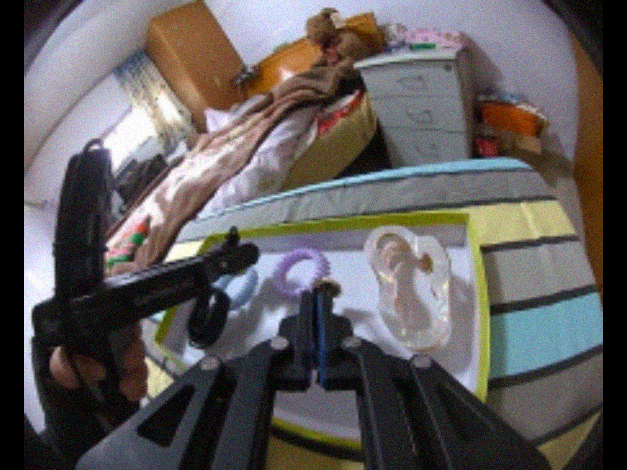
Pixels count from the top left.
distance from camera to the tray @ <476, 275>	4.2 inches
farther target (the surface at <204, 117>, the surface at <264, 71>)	the surface at <204, 117>
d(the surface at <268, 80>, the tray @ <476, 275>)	78.8 inches
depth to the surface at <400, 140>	32.2 inches
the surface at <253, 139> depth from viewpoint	30.8 inches
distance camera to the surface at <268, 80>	58.2 inches
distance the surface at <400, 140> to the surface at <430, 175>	29.4 inches
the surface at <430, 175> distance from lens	8.3 inches
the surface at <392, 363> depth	2.8 inches
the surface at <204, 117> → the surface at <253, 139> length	62.5 inches
